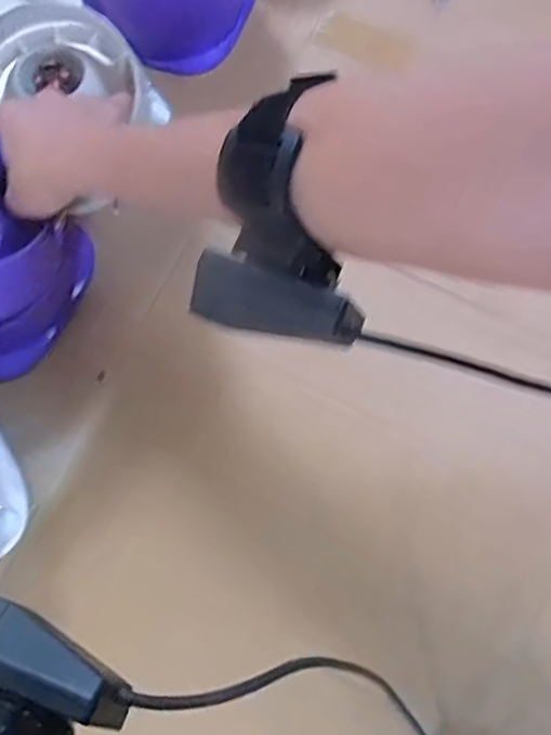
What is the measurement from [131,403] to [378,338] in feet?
0.890

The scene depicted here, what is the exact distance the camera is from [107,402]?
0.469m

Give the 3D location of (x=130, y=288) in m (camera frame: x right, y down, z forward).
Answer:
(-0.110, -0.060, 0.467)

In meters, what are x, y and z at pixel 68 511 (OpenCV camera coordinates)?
(-0.147, 0.101, 0.448)

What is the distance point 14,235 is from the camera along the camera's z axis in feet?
1.345

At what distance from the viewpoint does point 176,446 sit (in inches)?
19.10

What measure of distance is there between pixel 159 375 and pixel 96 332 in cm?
5.8

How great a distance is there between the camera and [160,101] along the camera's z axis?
0.502 m

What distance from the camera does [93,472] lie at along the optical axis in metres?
0.461

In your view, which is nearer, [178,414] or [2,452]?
[2,452]

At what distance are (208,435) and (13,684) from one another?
26.3cm

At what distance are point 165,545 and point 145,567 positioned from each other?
0.020 meters

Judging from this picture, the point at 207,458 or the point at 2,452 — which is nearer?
the point at 2,452

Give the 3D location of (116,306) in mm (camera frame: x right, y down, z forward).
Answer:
(-120, -47, 465)

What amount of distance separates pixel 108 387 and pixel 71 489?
0.077 meters

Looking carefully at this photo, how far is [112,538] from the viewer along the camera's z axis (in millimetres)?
457

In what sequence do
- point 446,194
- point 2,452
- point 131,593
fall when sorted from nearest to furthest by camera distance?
point 446,194 < point 2,452 < point 131,593

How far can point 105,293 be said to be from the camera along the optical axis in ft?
1.514

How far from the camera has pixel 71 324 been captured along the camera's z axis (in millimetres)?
457

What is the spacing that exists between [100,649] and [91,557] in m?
0.059

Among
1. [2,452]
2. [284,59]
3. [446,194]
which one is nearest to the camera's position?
[446,194]

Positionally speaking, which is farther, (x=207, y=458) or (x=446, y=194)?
(x=207, y=458)

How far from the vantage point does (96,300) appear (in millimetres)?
461
